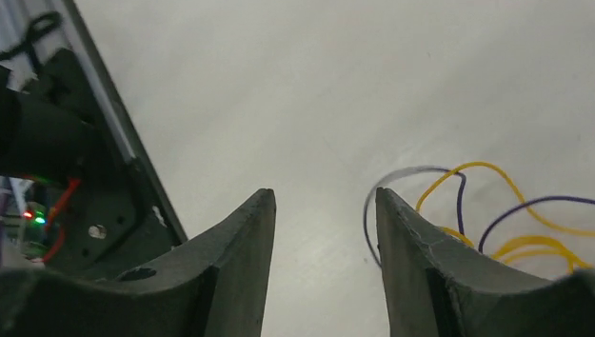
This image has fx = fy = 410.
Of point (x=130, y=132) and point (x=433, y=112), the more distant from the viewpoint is point (x=130, y=132).
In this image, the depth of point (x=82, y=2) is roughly 40cm.
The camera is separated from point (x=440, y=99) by 23cm.
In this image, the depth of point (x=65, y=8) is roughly 41cm.
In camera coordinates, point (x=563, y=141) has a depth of 20cm.
